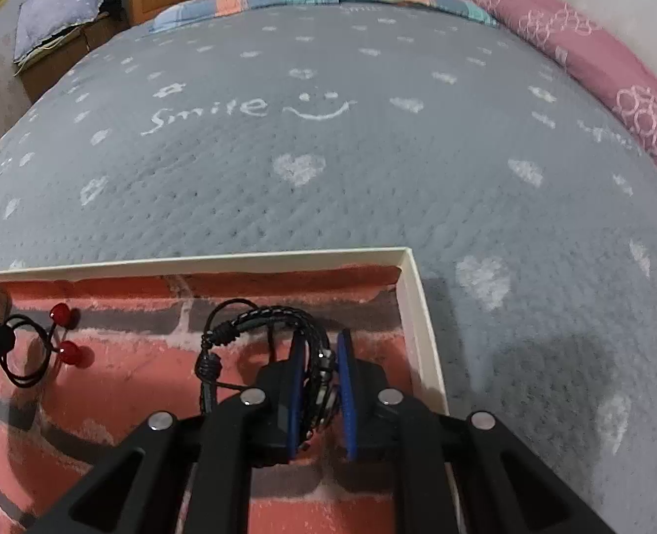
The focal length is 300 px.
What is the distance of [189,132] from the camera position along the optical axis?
26.3 centimetres

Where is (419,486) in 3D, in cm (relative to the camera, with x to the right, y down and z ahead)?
(1.8, 4.2, 4.5)

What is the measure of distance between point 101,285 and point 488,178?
29.0 centimetres

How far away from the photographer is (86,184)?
0.229 m

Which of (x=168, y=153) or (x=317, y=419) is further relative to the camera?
(x=168, y=153)

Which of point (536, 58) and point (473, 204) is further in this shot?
point (536, 58)

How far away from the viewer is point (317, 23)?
1.777ft

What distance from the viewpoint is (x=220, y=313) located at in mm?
154

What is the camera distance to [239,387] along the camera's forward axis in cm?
13.0

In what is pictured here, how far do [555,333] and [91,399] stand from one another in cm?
27.5

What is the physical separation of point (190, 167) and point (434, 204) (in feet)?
0.646

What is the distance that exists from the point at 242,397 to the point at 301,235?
125 millimetres

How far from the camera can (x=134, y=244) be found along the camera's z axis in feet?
0.596

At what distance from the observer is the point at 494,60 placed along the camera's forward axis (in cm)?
43.1

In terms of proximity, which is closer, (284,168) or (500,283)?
(500,283)

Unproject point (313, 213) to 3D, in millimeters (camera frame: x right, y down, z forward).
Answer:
(-10, -35, 196)

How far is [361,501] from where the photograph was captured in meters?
0.104
